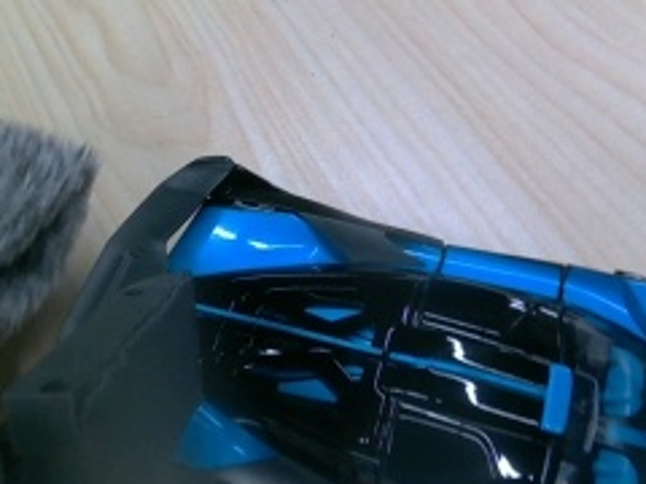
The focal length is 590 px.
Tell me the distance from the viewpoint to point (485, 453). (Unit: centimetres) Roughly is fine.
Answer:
Estimated at 9 centimetres.
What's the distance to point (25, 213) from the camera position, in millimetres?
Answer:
Estimated at 118 millimetres.
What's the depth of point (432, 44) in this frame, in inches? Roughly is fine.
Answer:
I'd say 7 inches.
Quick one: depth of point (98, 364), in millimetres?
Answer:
I'd say 66 millimetres.
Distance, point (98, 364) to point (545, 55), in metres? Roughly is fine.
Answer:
Approximately 0.16 metres.
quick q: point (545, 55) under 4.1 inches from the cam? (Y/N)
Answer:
N.
